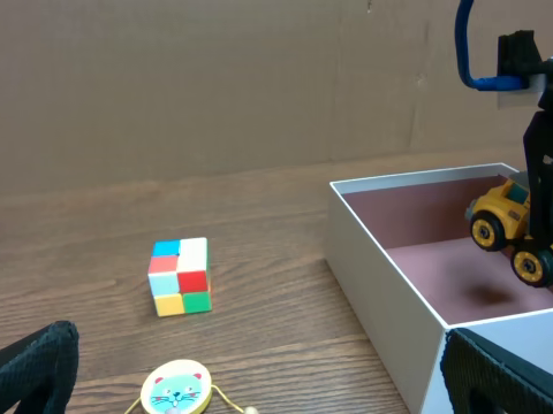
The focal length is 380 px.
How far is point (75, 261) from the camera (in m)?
0.416
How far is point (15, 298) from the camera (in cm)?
36.7
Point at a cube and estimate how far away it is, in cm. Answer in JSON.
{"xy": [177, 265], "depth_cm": 32.2}
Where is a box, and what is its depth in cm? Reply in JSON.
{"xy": [467, 298], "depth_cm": 34.5}
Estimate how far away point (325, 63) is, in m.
0.561
